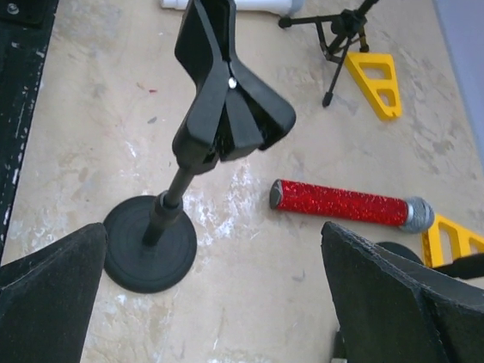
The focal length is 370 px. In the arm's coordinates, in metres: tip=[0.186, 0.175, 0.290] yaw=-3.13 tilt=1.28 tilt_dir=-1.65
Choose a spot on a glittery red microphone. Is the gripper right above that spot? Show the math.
Glittery red microphone: pixel (301, 198)
Where the gripper would land: (136, 324)
Gap right in the picture ≈ 0.184 m
Gap up in the picture ≈ 0.149 m
Picture right, in the arm's axes = (cos(yaw), sin(yaw)) = (cos(-3.13), sin(-3.13)) = (-1.000, -0.012)
Picture up, in the arm's axes = (-sin(yaw), cos(yaw)) = (0.012, -1.000)
Move = gap right * picture right + gap up * picture up = 0.184 * (-1.000, -0.012) + 0.149 * (0.012, -1.000) = (-0.182, -0.151) m
Target = tip + move = (0.186, 0.175) + (-0.182, -0.151) = (0.004, 0.024) m
Distance to move = sqrt((-0.182)^2 + (-0.151)^2) = 0.236 m
Lined up (within 0.02 m)? 0.236 >= 0.02, so no
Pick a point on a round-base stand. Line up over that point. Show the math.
Round-base stand: pixel (146, 267)
Where the gripper would land: (136, 324)
Gap right in the picture ≈ 0.004 m
Gap up in the picture ≈ 0.056 m
Picture right, in the arm's axes = (cos(yaw), sin(yaw)) = (cos(-3.13), sin(-3.13)) = (-1.000, -0.012)
Picture up, in the arm's axes = (-sin(yaw), cos(yaw)) = (0.012, -1.000)
Move = gap right * picture right + gap up * picture up = 0.004 * (-1.000, -0.012) + 0.056 * (0.012, -1.000) = (-0.003, -0.056) m
Target = tip + move = (0.186, 0.175) + (-0.003, -0.056) = (0.183, 0.119) m
Distance to move = sqrt((-0.003)^2 + (-0.056)^2) = 0.056 m
Lined up before the move (within 0.02 m)? 0.056 >= 0.02, so no
